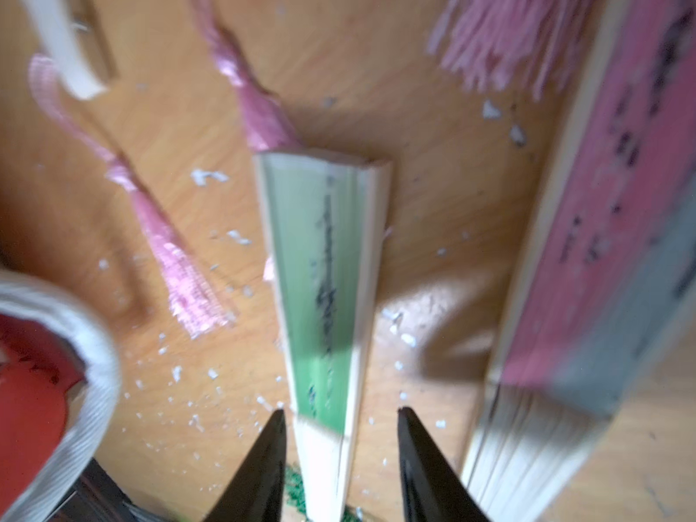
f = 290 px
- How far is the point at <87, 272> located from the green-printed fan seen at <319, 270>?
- About 18.4cm
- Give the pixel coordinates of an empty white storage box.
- Not in the image
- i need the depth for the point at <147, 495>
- About 42.2cm
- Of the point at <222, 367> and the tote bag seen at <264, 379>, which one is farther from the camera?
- Not found
